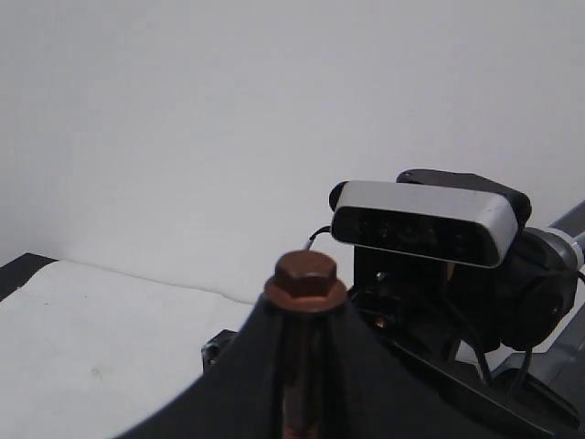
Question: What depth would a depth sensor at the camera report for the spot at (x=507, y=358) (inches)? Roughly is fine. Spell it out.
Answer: Nineteen inches.

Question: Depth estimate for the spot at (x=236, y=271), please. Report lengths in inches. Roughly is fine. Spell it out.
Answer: Twenty-seven inches.

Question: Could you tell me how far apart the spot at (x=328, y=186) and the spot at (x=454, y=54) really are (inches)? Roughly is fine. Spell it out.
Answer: Nine inches.

